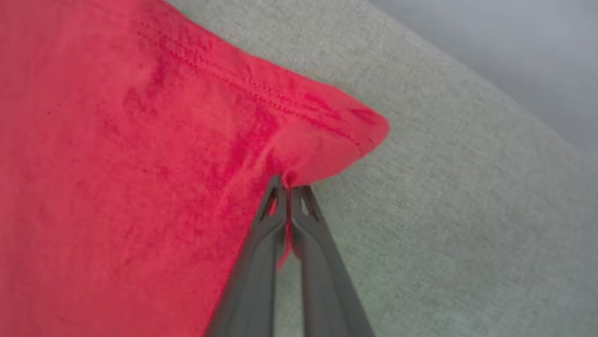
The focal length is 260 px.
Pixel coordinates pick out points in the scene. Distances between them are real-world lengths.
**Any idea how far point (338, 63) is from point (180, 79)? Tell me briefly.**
8.6 cm or so.

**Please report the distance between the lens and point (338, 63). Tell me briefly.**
14.5 cm or so.

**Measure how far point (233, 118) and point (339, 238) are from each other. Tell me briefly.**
About 8.2 cm.

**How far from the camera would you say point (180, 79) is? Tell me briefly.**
12.8 cm from the camera.

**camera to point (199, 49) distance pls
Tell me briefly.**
Depth: 12.8 cm.

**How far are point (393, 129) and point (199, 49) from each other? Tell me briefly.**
~11.2 cm

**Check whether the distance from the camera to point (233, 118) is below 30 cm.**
Yep

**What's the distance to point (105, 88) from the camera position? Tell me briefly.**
12.1 cm or so.

